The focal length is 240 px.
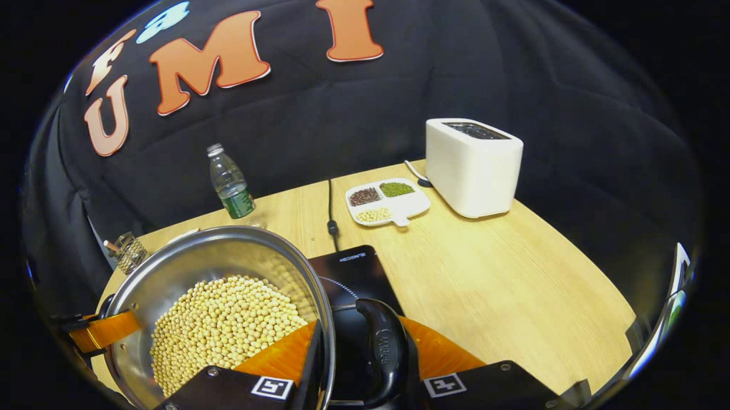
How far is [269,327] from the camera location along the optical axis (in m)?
0.168

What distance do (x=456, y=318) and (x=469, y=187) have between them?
0.751 ft

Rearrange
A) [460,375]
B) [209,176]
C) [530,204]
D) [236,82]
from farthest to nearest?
[530,204], [209,176], [236,82], [460,375]

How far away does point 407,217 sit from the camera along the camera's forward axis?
415 mm

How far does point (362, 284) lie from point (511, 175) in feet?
0.986

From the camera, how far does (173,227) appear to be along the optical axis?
1.904ft

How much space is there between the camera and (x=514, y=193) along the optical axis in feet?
1.141

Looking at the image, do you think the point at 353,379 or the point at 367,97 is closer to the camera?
the point at 353,379

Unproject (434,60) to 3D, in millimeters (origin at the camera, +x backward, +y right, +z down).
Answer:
(-553, 219, -513)

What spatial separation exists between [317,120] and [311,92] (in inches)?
3.76

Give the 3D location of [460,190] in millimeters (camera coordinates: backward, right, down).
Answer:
(-371, 163, -30)

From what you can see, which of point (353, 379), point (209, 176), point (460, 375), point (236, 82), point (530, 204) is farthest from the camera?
point (530, 204)

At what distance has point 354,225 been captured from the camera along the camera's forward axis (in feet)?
1.415

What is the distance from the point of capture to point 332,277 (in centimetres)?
26.0

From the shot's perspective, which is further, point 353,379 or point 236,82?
point 236,82

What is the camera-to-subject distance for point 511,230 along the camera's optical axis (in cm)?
34.0

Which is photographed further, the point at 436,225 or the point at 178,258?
the point at 436,225

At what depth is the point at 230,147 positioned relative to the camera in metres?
0.560

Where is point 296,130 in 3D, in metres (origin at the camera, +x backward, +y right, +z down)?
(-0.596, -0.189, -0.240)

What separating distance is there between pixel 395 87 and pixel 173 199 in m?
0.815

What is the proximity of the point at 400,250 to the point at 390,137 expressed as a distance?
1.507ft

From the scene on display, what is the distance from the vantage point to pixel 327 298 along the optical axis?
0.126 m

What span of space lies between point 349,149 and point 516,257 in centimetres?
54.9
